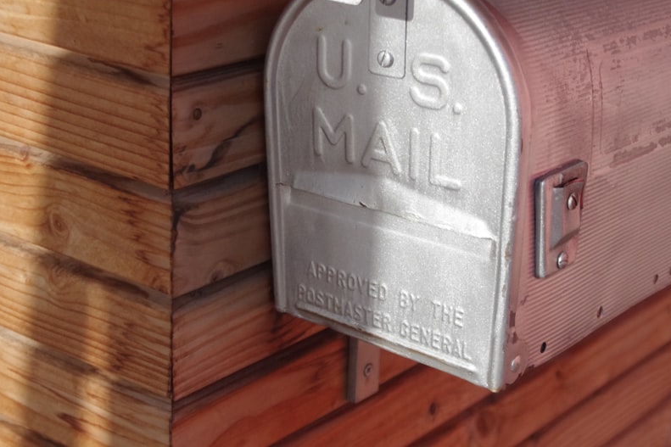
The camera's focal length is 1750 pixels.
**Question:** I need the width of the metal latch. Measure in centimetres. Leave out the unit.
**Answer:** 2.5

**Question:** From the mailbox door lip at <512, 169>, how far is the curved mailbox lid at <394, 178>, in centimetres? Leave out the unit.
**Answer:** 8.4

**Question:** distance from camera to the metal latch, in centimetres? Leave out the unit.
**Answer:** 96.4

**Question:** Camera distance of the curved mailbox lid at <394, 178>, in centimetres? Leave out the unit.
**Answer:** 99.0

